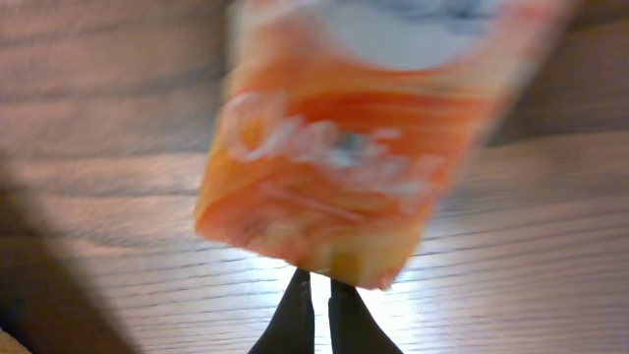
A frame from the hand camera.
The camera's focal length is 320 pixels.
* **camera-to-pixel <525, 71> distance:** 79 millimetres.
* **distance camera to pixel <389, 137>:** 82 millimetres.
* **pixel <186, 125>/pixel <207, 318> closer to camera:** Pixel <186, 125>.
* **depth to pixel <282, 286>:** 114 millimetres.
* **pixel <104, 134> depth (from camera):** 94 millimetres.
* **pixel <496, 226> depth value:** 98 millimetres.
